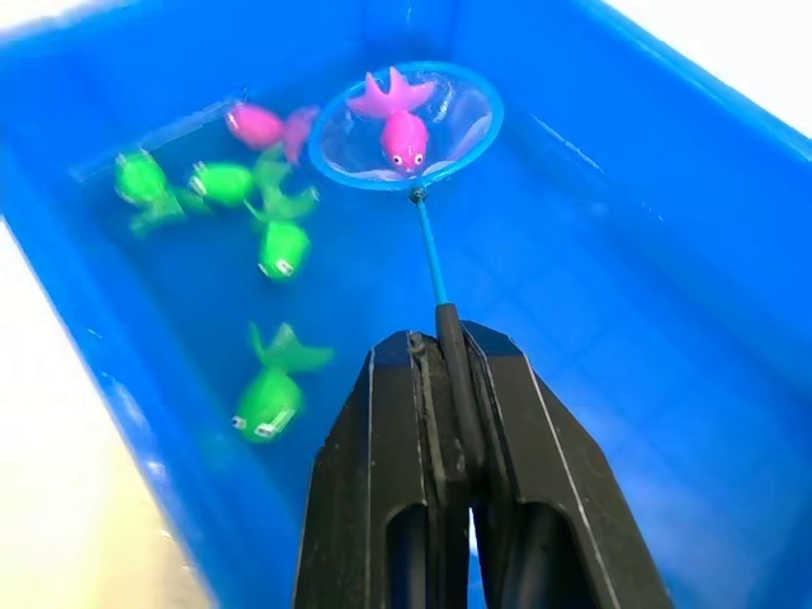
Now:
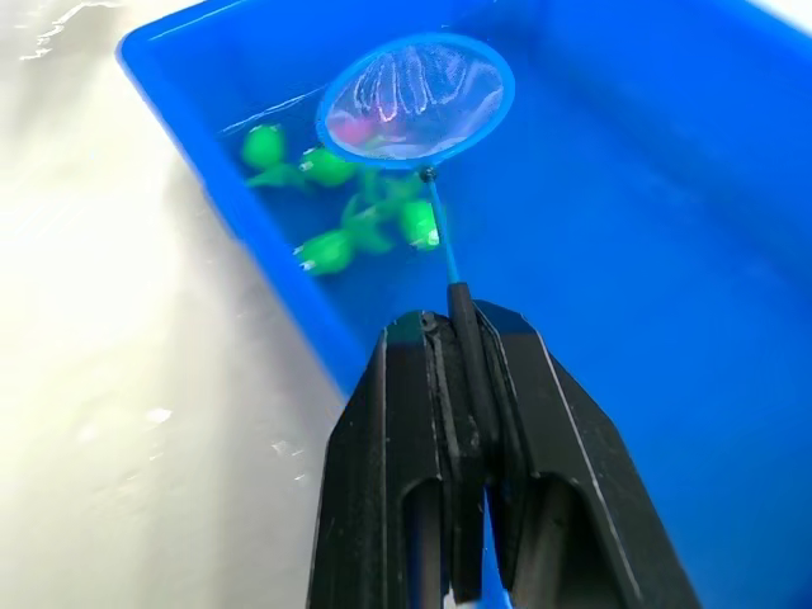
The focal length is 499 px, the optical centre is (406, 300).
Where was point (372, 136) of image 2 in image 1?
moved
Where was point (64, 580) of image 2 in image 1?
out of view
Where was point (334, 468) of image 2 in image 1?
on the gripper
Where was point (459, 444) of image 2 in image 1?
on the gripper
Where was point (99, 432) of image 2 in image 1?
out of view
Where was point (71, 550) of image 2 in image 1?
out of view
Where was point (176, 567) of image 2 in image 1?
out of view
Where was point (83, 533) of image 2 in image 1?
out of view
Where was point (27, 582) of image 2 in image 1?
out of view
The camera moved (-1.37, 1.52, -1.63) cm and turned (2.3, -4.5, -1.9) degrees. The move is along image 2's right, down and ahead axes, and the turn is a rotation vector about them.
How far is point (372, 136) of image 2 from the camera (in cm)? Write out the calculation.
Match in image 1: it moved, so can't triangulate
Estimated depth ~ 18.2 cm
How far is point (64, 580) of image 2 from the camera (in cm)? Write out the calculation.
Match in image 1: out of view, so can't triangulate
Estimated depth ~ 18.0 cm
